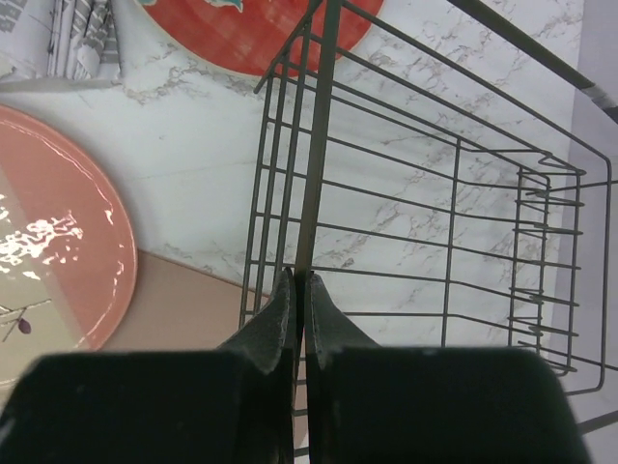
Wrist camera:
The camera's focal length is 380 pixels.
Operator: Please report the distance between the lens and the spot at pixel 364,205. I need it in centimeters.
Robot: 36.6 centimeters
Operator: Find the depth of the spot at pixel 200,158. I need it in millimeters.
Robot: 298 millimeters
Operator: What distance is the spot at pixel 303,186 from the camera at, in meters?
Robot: 0.336 meters
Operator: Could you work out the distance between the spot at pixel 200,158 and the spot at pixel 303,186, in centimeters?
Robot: 9.1 centimeters
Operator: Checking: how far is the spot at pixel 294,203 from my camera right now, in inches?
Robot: 13.3 inches
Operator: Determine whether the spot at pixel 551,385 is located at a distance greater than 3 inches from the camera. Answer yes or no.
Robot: No
